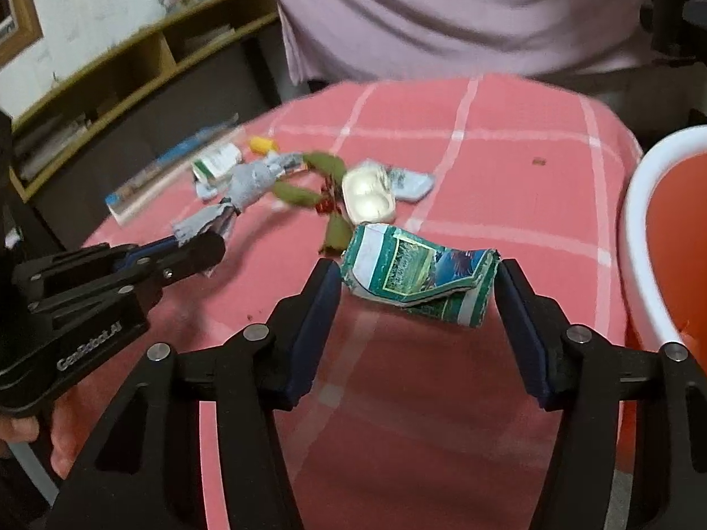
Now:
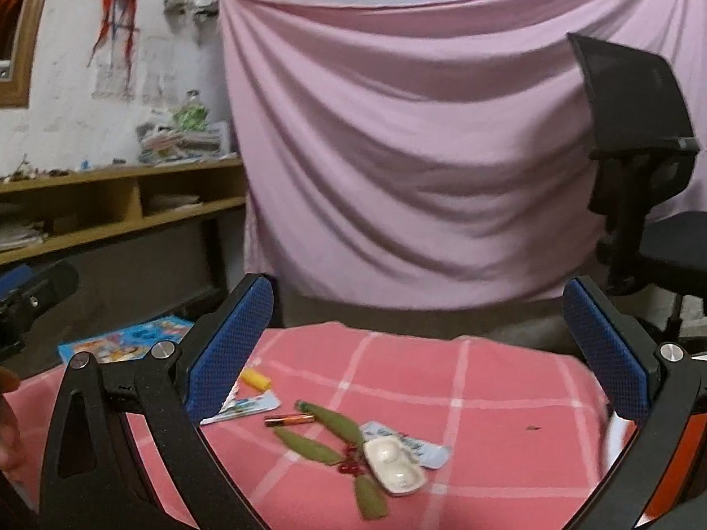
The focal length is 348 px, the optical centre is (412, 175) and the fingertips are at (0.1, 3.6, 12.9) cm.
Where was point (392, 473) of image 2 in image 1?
[362, 203]
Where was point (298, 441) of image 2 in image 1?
[286, 189]
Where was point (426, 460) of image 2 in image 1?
[407, 192]
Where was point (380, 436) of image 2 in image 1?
[364, 169]
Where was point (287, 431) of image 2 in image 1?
[279, 183]
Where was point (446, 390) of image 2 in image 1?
[448, 123]
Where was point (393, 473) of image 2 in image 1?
[363, 203]
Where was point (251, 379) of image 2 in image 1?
[256, 145]
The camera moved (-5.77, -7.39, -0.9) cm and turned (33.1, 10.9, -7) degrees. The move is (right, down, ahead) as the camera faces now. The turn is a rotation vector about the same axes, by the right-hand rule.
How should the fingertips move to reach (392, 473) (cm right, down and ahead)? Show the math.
Match in image 1: (362, 203)
Lens distortion: large, but it has little effect on this depth
Without the rotation = (362, 203) rotated by (-33.1, -10.9, 7) degrees = (247, 439)
Disparity in x = 247 - 392 = -145 px
Pixels from centre = 247 - 412 = -165 px
Depth = (focal length × move right - pixels from centre × move ahead) / disparity = (348 × (-5.77) - (-165) × (-0.9)) / (-145) = (-2007.96 - 148.5) / (-145) = -2156.46 / (-145) = 14.9 cm
Right of the camera ≈ -1.2 cm
Down from the camera ≈ 17.6 cm
From the fingertips = (right, down, depth) - fingertips = (-1.2, 17.6, 14.9) - (0.1, 3.6, 12.9) = (-1.3, 14.0, 2.0) cm
Would the fingertips close on that exact spot? no
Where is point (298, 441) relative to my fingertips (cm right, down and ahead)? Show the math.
Match in image 1: (286, 189)
Lens distortion: too large to triangulate
Estimated depth ≈ 19.0 cm
Right of the camera ≈ -8.4 cm
Down from the camera ≈ 19.5 cm
From the fingertips = (right, down, depth) - fingertips = (-8.4, 19.5, 19.0) - (0.1, 3.6, 12.9) = (-8.5, 15.9, 6.1) cm
Would the fingertips close on that exact spot? no
